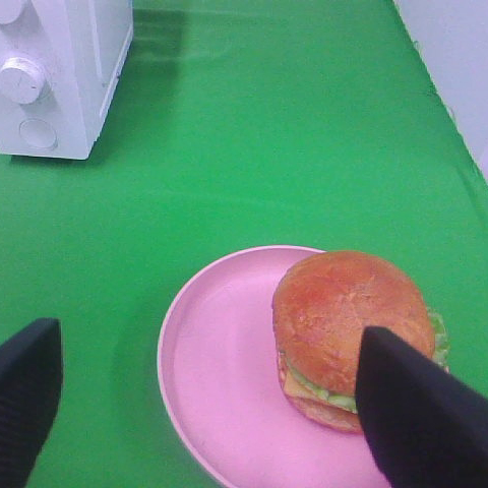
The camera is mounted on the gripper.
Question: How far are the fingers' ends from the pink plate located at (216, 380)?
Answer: approximately 10.4 inches

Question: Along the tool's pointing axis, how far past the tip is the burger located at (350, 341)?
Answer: approximately 6.1 inches

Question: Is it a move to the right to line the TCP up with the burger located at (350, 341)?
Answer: yes

